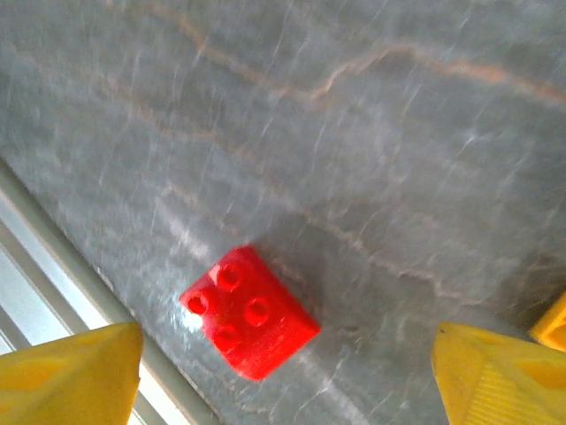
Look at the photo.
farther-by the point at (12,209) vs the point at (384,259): 1in
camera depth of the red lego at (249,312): 5in
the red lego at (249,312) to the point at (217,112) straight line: 3in
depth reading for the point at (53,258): 6in
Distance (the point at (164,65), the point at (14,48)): 3in
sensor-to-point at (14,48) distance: 7in
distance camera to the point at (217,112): 6in
